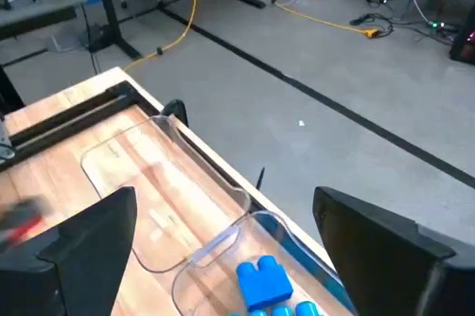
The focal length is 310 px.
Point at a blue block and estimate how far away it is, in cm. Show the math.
Pixel: (266, 289)
Edge pixels: (241, 290), (285, 273)
Size in the image = sqrt((285 - 241)^2 + (290 - 273)^2) = 47 px
Physical size ≈ 6.3 cm
Distance = focal length * physical size / size in the image = 310 * 6.3 / 47 = 41.6 cm
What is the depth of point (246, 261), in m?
0.442
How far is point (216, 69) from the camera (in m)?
2.409
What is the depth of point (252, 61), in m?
2.467
